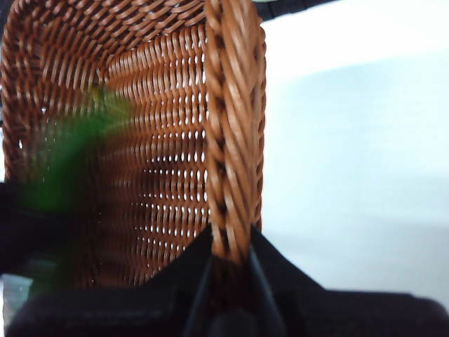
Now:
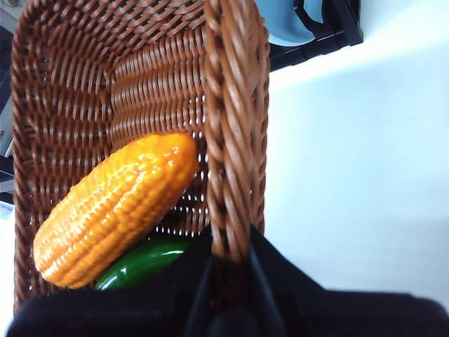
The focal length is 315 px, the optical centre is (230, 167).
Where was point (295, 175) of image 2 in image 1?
[365, 119]
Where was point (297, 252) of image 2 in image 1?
[364, 206]
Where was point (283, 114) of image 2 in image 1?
[353, 48]
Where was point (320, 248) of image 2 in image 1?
[395, 205]
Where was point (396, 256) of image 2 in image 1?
out of view
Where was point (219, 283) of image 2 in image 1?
on the gripper
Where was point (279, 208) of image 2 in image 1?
[342, 156]
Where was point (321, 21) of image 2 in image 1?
out of view
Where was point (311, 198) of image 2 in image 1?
[387, 146]
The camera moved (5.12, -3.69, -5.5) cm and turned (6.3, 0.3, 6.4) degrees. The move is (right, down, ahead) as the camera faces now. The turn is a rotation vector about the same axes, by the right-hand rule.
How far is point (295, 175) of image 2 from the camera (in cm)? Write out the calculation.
Match in image 1: (365, 119)
Lens distortion: small
Without the rotation = (365, 119) rotated by (-6.3, -0.3, -6.4) degrees = (357, 140)
Shift in x = 357 - 295 = 62 px
Pixels from centre = 357 - 230 = 127 px
Depth = (focal length × move right - pixels from centre × move ahead) / shift = (315 × 5.12 - 127 × (-5.5)) / 62 = (1612.8 - (-698.5)) / 62 = 2311.3 / 62 = 37.3 cm
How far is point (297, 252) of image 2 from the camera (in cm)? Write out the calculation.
Match in image 1: (364, 206)
Lens distortion: small
Without the rotation = (364, 206) rotated by (-6.3, -0.3, -6.4) degrees = (370, 226)
Shift in x = 370 - 297 = 73 px
Pixels from centre = 370 - 230 = 140 px
Depth = (focal length × move right - pixels from centre × move ahead) / shift = (315 × 5.12 - 140 × (-5.5)) / 73 = (1612.8 - (-770)) / 73 = 2382.8 / 73 = 32.6 cm
